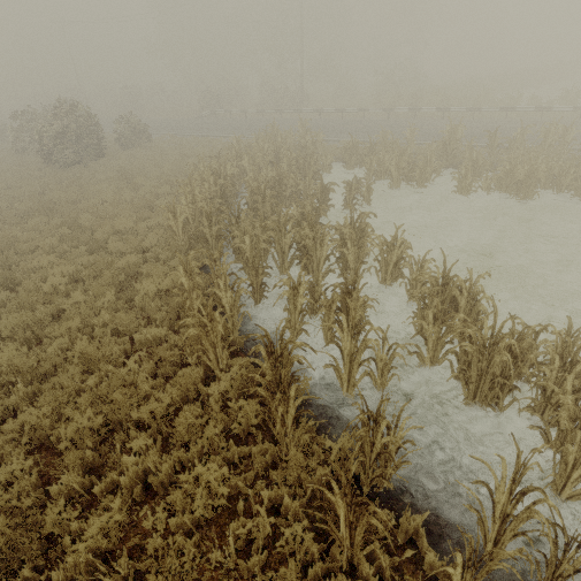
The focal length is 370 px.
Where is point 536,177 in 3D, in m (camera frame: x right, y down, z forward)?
(8.57, -3.96, 12.42)

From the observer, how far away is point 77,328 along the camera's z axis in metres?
8.28

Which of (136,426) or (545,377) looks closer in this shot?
(545,377)

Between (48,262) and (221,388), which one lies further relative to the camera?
(48,262)

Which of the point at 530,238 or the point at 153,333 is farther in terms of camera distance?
the point at 530,238

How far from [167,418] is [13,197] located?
17818 mm

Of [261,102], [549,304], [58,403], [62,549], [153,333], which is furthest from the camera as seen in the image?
[261,102]

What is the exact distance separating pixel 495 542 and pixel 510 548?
0.56m

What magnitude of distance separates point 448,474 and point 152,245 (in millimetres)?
9773

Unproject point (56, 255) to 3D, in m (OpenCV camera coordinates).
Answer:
(-7.32, -1.13, 11.57)

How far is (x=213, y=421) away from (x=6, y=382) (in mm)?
4432

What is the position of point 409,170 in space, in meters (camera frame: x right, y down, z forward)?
(5.04, -5.14, 15.23)

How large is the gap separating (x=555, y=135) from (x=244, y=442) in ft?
56.9

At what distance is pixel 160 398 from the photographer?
6.41m

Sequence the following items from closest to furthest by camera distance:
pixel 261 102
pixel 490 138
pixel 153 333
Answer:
pixel 153 333
pixel 490 138
pixel 261 102

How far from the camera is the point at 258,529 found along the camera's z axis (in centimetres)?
485

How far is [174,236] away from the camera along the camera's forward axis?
11.1 metres

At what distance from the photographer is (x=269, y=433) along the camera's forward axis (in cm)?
595

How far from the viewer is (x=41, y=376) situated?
7078 mm

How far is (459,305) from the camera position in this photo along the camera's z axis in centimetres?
713

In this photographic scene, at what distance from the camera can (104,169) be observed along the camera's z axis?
66.5ft
